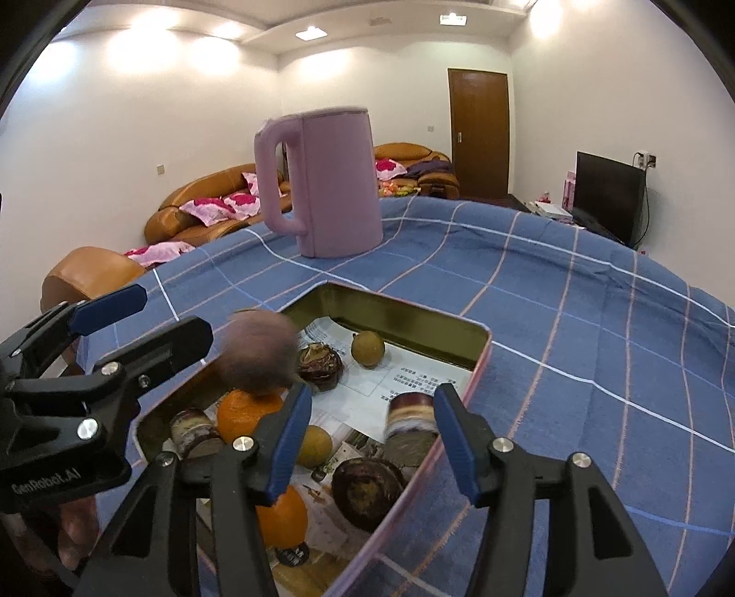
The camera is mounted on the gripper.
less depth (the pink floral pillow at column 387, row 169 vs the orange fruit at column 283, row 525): The orange fruit
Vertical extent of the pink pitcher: 19.4 centimeters
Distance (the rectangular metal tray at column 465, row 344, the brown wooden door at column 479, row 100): 444.1 centimeters
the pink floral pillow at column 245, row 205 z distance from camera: 220.9 centimeters
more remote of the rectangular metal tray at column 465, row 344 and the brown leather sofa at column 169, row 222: The brown leather sofa
